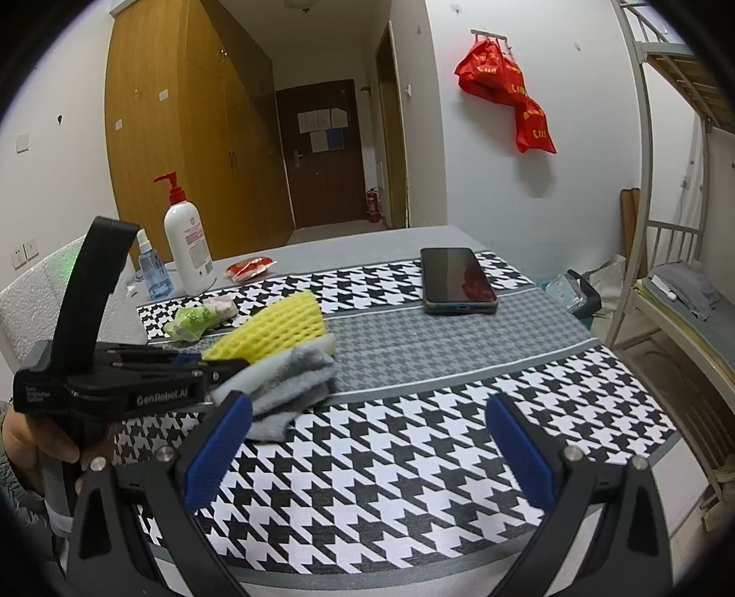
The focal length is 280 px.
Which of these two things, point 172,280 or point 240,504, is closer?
point 240,504

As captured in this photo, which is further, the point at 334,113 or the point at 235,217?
the point at 334,113

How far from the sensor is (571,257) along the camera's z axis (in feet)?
4.598

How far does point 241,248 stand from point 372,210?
2146 mm

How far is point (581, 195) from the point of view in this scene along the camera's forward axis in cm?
120.0

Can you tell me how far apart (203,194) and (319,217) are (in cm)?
253.6

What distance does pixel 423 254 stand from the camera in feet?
1.248

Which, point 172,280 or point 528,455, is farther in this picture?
point 172,280

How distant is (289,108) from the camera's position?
2896mm

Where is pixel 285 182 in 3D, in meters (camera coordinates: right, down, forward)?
(-1.103, -1.755, 3.388)

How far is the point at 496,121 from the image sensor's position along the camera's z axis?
39.61 inches

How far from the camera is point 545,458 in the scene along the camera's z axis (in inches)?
2.49

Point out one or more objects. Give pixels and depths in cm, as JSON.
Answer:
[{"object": "dark phone", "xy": [456, 280], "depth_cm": 30.5}, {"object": "red packet", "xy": [250, 266], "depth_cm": 38.9}, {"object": "small blue spray bottle", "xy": [153, 271], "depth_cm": 38.5}, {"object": "white pump bottle", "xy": [185, 239], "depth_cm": 34.3}]

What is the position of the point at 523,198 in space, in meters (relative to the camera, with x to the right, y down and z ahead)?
(0.807, -0.593, 1.212)

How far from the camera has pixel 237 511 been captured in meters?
0.119

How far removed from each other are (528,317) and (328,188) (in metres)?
3.760

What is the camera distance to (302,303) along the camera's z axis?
23.9 cm

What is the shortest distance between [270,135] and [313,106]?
821 millimetres
